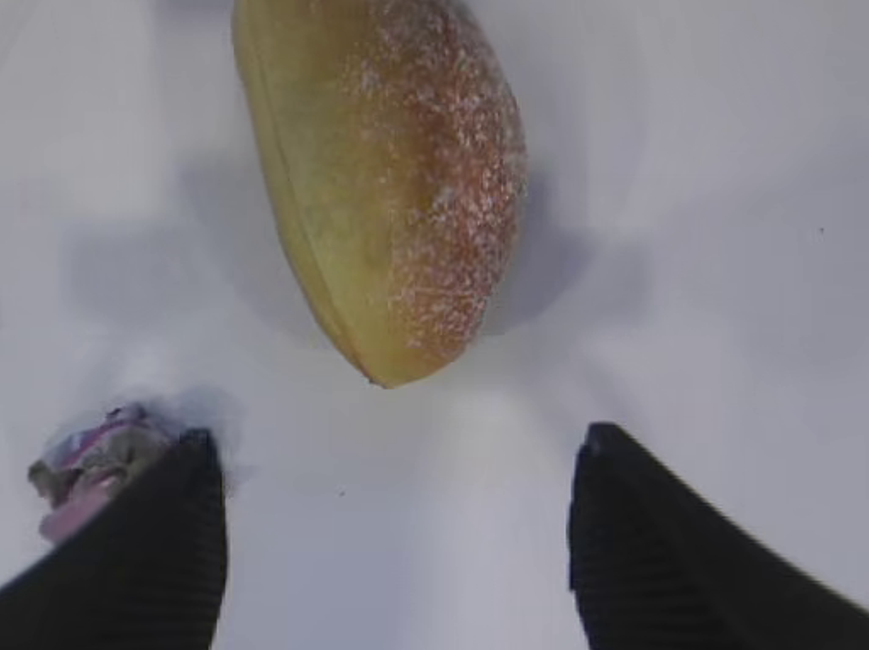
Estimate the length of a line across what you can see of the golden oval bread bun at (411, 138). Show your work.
True size ≈ 6.0 cm
Edges: (264, 175), (519, 112)
Apparent size = sqrt((519 - 264)^2 + (175 - 112)^2) = 263 px
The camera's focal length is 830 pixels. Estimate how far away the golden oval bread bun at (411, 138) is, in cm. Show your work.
Depth = focal length * true size / apparent size = 830 * 6.0 / 263 = 18.9 cm
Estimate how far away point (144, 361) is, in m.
0.236
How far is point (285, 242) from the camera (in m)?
0.193
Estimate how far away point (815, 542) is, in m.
0.219
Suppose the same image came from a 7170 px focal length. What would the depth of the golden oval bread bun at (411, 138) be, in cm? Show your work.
Depth = focal length * true size / apparent size = 7170 * 6.0 / 263 = 163.6 cm
